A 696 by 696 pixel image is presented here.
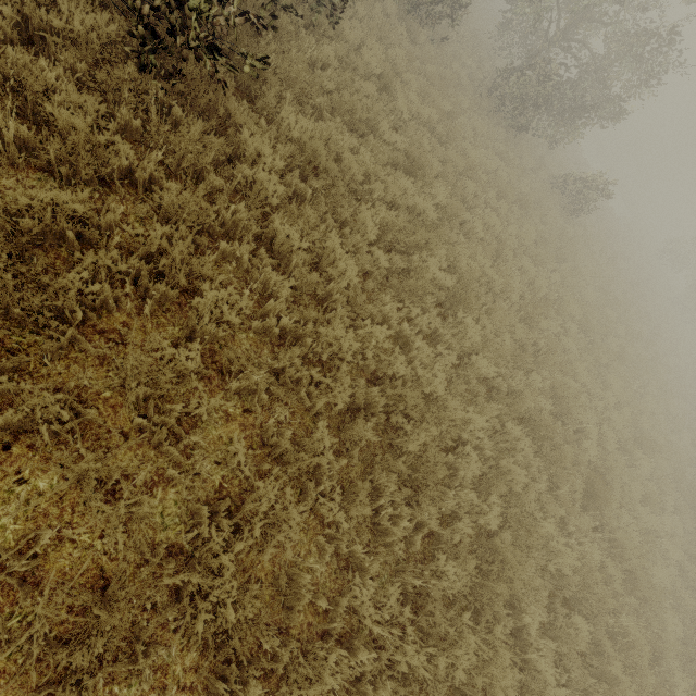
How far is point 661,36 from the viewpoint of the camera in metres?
13.5

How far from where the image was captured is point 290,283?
436 cm

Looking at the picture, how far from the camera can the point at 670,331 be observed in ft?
84.6

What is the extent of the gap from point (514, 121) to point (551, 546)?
17.5 metres

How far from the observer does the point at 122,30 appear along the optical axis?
4.22 meters

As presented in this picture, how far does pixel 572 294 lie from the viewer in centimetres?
1307

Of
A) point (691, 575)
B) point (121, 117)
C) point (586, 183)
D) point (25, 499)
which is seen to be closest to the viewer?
point (25, 499)

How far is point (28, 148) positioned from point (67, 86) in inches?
28.0

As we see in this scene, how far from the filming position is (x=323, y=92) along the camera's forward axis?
297 inches

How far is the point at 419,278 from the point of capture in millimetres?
6203

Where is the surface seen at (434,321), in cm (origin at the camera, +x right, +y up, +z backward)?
(153, 47, -617)

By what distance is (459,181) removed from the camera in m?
10.1

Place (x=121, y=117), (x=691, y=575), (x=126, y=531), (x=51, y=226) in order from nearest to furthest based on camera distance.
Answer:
1. (x=126, y=531)
2. (x=51, y=226)
3. (x=121, y=117)
4. (x=691, y=575)

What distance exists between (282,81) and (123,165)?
3933 mm

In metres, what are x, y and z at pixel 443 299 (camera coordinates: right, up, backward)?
(1.90, 0.97, -6.96)

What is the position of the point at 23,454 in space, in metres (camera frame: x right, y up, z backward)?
(-2.45, -0.80, -2.63)

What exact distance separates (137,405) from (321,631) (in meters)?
2.86

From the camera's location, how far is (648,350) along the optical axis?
57.1 feet

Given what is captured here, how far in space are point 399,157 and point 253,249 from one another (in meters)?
4.86

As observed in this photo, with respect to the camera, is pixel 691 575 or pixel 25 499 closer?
pixel 25 499

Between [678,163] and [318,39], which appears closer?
[318,39]

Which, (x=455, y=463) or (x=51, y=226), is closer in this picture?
(x=51, y=226)

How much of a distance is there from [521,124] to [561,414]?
14.2 m
